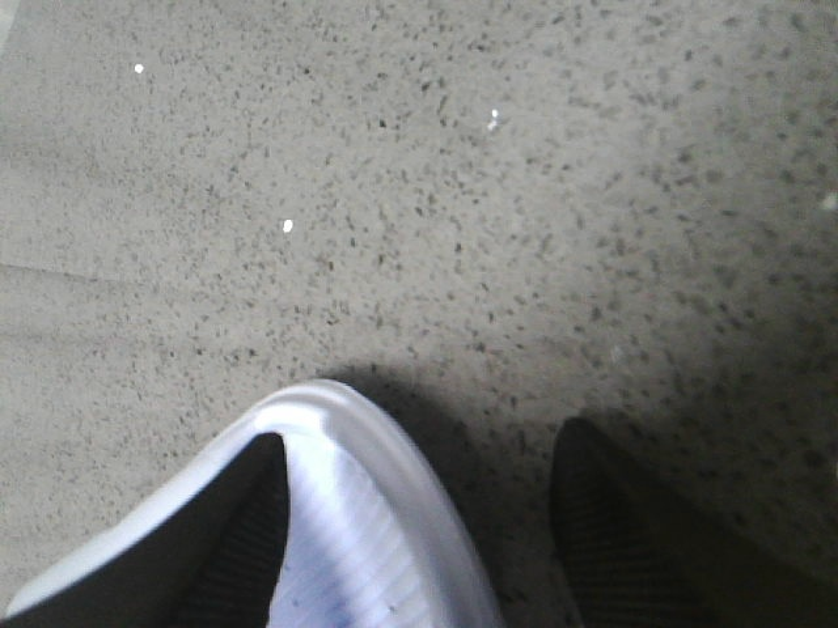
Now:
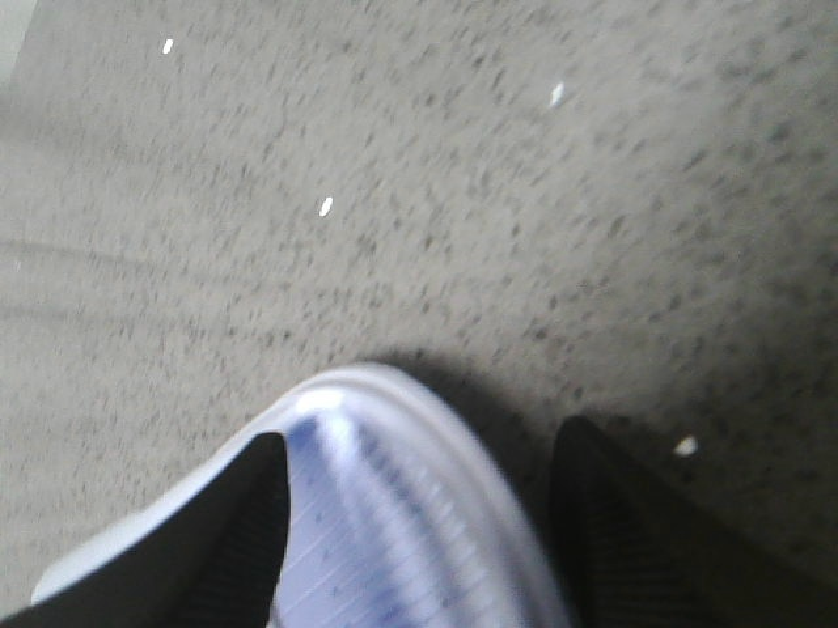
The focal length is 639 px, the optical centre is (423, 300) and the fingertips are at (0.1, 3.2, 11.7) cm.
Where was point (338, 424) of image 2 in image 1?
[298, 439]
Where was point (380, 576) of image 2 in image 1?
[335, 586]
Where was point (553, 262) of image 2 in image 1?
[490, 278]
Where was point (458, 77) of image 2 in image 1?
[408, 101]
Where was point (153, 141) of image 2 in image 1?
[125, 163]
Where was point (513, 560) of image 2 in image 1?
[443, 566]
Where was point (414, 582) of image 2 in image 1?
[364, 591]
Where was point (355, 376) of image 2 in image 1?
[314, 392]
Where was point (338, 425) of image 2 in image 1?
[298, 440]
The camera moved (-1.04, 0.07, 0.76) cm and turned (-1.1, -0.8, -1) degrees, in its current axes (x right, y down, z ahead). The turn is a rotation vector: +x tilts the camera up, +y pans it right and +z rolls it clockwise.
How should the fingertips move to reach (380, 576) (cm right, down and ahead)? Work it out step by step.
Same point in image 1: (335, 586)
Lens distortion: small
With the camera's turn undone = (335, 586) rotated by (1.1, 0.8, 1) degrees = (340, 569)
Disparity in x = 340 - 380 = -40 px
Pixels from centre = 340 - 423 = -83 px
Depth = (focal length × move right - pixels from centre × move ahead) / disparity = (639 × (-1.04) - (-83) × 0.76) / (-40) = (-664.56 - (-63.08)) / (-40) = -601.48 / (-40) = 15.0 cm
Right of the camera = (x - centre x) × depth / focal length = (380 - 423) × 15.0 / 639 = -1.0 cm
Down from the camera = (y - centre y) × depth / focal length = (576 - 300) × 15.0 / 639 = 6.5 cm
From the fingertips = (right, down, depth) - fingertips = (-1.0, 6.5, 15.0) - (0.1, 3.2, 11.7) = (-1.1, 3.3, 3.3) cm
Would closing now pinch that exact spot? no
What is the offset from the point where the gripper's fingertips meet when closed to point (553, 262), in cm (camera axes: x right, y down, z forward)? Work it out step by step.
Same point in image 1: (490, 278)
Lens distortion: small
With the camera's turn undone = (490, 278) rotated by (1.1, 0.8, 1) degrees = (500, 267)
Disparity in x = 500 - 553 = -53 px
Pixels from centre = 500 - 423 = 77 px
Depth = (focal length × move right - pixels from centre × move ahead) / disparity = (639 × (-1.04) - 77 × 0.76) / (-53) = (-664.56 - 58.52) / (-53) = -723.08 / (-53) = 13.6 cm
Right of the camera = (x - centre x) × depth / focal length = (553 - 423) × 13.6 / 639 = 2.8 cm
Down from the camera = (y - centre y) × depth / focal length = (262 - 300) × 13.6 / 639 = -0.8 cm
From the fingertips = (right, down, depth) - fingertips = (2.8, -0.8, 13.6) - (0.1, 3.2, 11.7) = (2.7, -4.0, 1.9) cm
Would closing now pinch that exact spot? no
